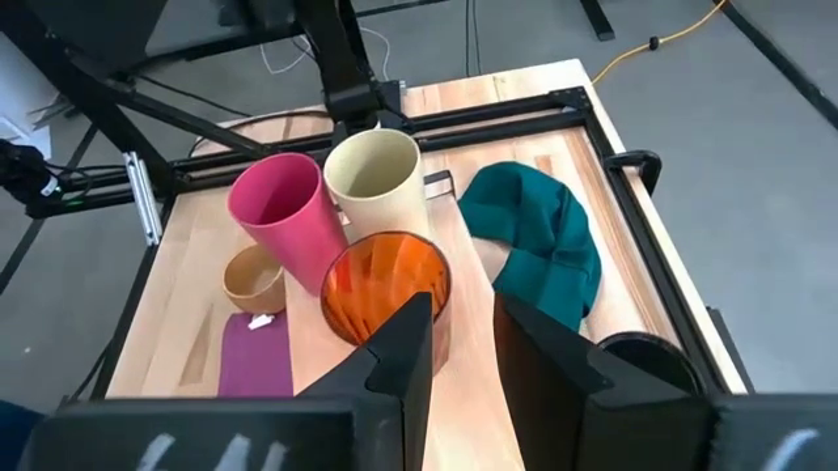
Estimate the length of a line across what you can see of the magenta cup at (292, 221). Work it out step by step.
Physical size ≈ 6.5 cm
Opposite edges: (266, 247), (325, 190)
Size in the image = √((325 - 266)² + (247 - 190)²) = 82 px
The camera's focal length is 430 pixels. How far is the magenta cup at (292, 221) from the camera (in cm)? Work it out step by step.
Depth = focal length · physical size / size in the image = 430 · 6.5 / 82 = 34.1 cm
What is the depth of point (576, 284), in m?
0.489
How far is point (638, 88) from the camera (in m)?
1.993
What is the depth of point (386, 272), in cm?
32.2
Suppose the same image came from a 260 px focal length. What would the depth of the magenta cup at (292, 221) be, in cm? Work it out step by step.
Depth = focal length · physical size / size in the image = 260 · 6.5 / 82 = 20.6 cm
